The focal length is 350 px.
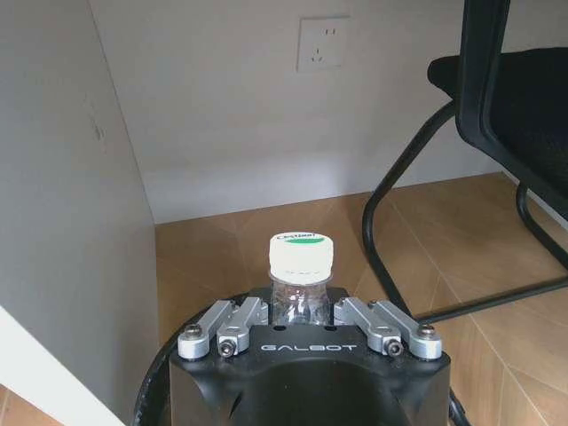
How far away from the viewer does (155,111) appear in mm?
654

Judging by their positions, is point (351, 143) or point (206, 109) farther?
point (351, 143)

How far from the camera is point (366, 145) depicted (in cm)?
86.0

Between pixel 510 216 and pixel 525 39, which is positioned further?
pixel 510 216

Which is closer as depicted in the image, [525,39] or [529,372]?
[529,372]

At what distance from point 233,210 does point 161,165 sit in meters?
0.223

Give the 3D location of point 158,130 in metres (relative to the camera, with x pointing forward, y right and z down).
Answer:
(0.683, -0.238, -0.170)

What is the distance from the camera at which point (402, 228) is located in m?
0.889

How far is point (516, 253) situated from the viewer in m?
0.849

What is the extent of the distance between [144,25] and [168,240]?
0.458m

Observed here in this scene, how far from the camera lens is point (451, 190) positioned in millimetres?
1010

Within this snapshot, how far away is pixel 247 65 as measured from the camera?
0.643 meters

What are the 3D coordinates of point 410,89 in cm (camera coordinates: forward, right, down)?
(77.6, 29.4, -28.5)

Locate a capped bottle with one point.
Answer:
(302, 267)

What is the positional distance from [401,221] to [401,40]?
1.414ft

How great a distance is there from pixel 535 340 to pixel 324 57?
2.294ft

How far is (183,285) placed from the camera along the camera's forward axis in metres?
0.747

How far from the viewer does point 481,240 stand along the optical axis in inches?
34.27

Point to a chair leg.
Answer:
[368,224]
